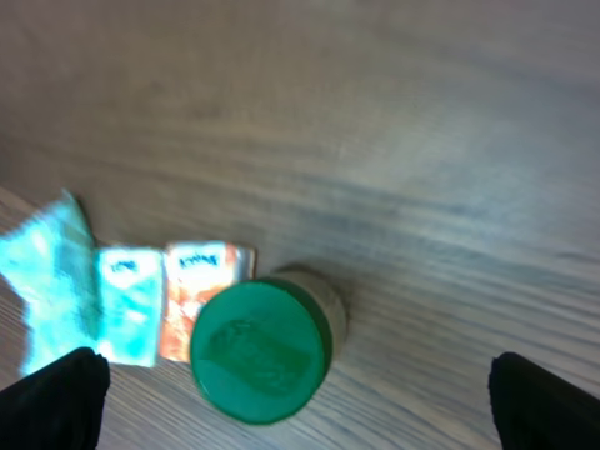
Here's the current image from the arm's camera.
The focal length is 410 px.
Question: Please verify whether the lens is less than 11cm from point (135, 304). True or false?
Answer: false

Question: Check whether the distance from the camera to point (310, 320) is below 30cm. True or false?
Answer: true

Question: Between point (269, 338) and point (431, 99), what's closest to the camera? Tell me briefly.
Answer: Point (269, 338) is in front.

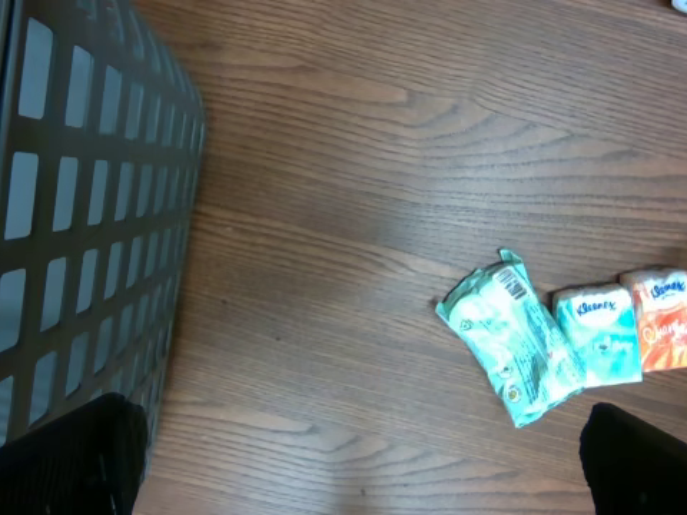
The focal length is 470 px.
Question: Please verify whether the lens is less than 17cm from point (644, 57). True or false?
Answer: false

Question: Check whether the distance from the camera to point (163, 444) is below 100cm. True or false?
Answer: true

